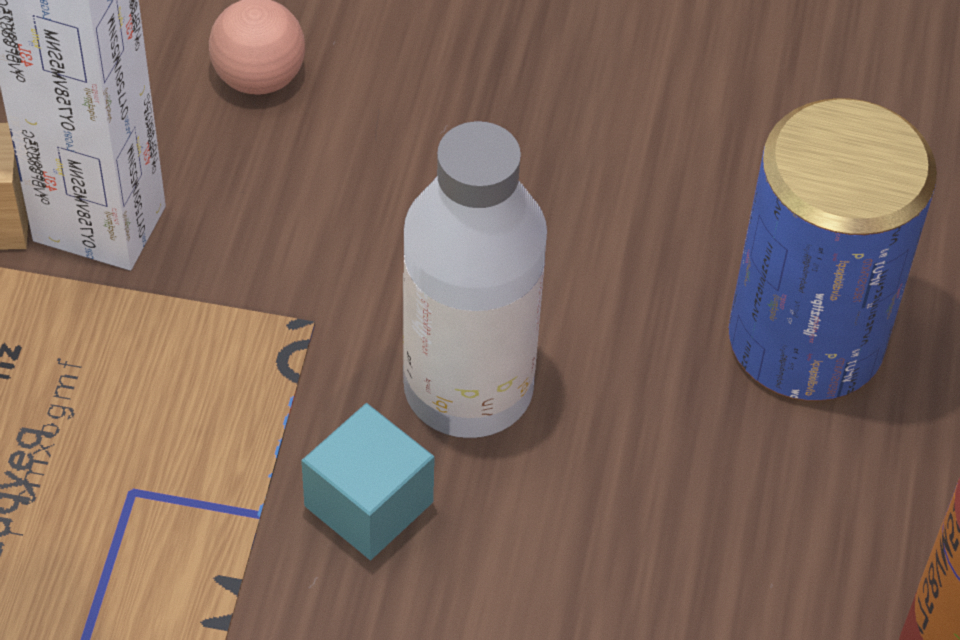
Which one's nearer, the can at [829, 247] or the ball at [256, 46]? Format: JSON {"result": "can"}
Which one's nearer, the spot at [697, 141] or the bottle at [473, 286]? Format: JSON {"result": "bottle at [473, 286]"}
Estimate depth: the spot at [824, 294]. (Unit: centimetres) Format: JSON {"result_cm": 90.4}
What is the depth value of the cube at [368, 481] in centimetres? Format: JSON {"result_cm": 89.8}
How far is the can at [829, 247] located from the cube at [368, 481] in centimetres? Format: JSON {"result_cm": 19.6}
